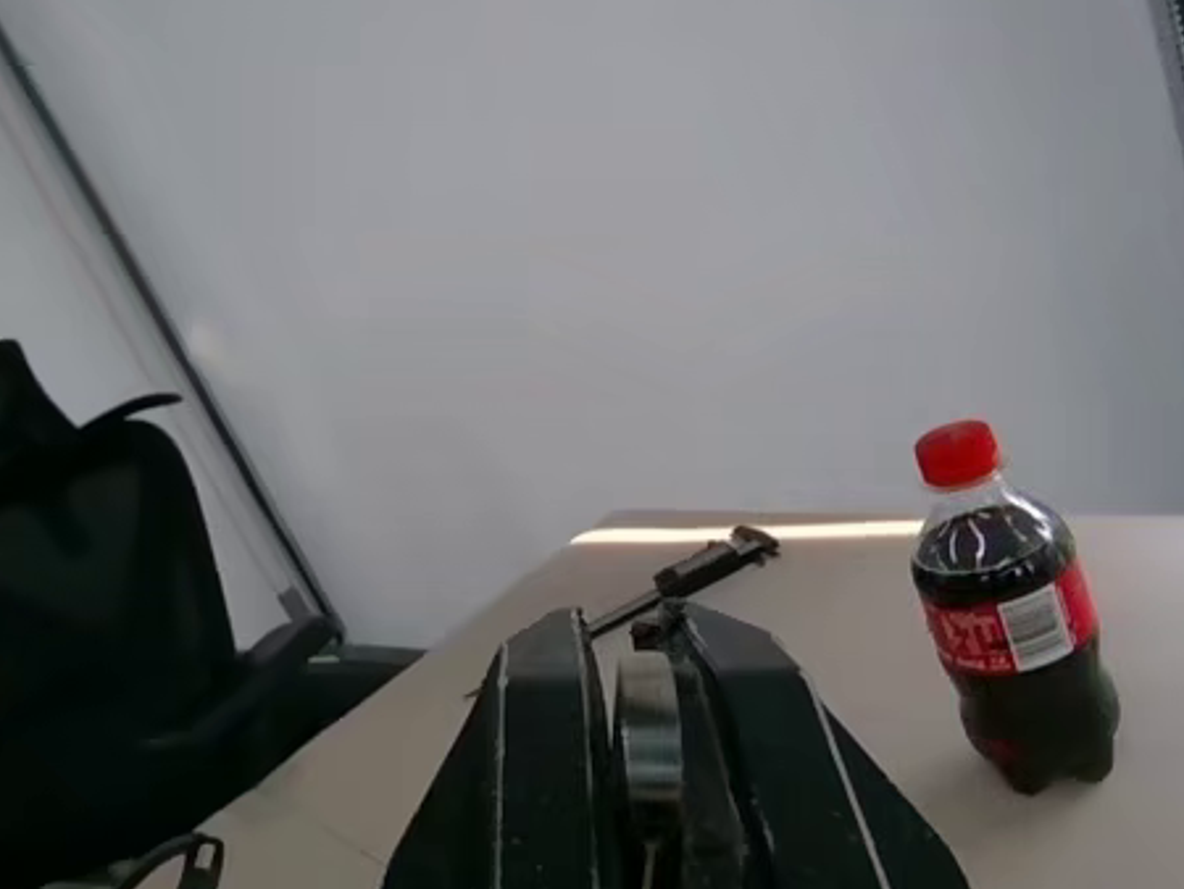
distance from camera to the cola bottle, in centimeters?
37.1 cm.
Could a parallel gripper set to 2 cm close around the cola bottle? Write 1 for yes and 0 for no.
0
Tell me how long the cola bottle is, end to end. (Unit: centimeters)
14.4 cm.
